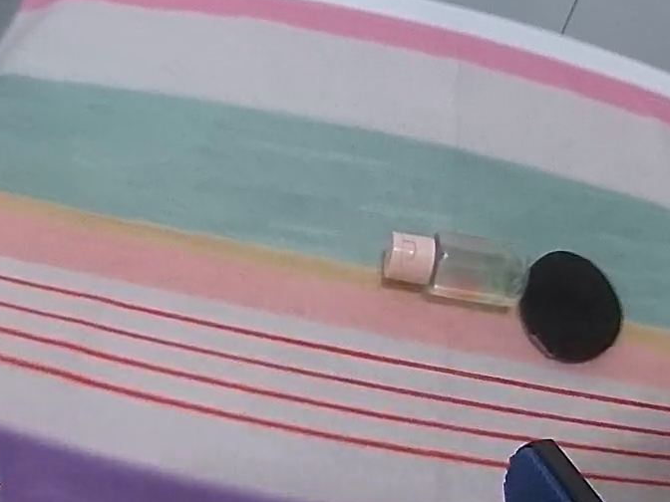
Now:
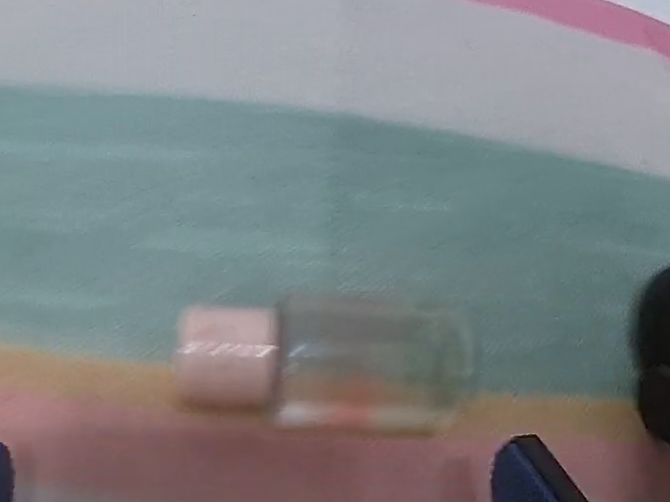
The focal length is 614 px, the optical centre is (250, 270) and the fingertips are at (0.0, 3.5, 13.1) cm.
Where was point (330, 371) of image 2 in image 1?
[457, 274]
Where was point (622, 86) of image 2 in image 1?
[631, 144]
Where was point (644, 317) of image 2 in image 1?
[629, 278]
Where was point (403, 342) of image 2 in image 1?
[493, 265]
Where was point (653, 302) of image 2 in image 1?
[635, 271]
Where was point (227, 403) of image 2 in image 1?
[410, 281]
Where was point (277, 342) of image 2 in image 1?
[436, 254]
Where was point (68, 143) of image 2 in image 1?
[306, 149]
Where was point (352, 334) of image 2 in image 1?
[468, 258]
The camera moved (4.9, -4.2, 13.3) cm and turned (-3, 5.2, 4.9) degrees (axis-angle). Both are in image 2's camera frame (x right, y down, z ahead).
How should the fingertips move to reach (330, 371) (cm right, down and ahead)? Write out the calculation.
Match in image 1: (457, 274)
Lens distortion: small
Without the rotation = (457, 274) rotated by (3, -5.2, -4.9) degrees = (395, 227)
Disparity in y = 227 - 371 = -144 px
Pixels from centre = 227 - 270 = -43 px
Depth = (focal length * move down - pixels from centre * move ahead) / disparity = (614 * (-4.2) - (-43) * 13.3) / (-144) = (-2578.8 - (-571.9)) / (-144) = -2006.9 / (-144) = 13.9 cm
Right of the camera = (x - centre x) * depth / focal length = (330 - 250) * 13.9 / 614 = 1.8 cm
Down from the camera = (y - centre y) * depth / focal length = (371 - 270) * 13.9 / 614 = 2.3 cm
Offset = (right, down, depth) - fingertips = (1.8, 2.3, 13.9) - (0.0, 3.5, 13.1) = (1.8, -1.2, 0.8) cm
Would the fingertips close on that exact spot? maybe
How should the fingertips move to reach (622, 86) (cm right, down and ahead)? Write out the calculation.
Match in image 1: (631, 144)
Lens distortion: too large to triangulate
Depth ~ 21.2 cm
Right of the camera ~ 15.4 cm
Down from the camera ~ -7.7 cm
Offset = (right, down, depth) - fingertips = (15.4, -7.7, 21.2) - (0.0, 3.5, 13.1) = (15.4, -11.2, 8.1) cm
Would the fingertips close on that exact spot? no
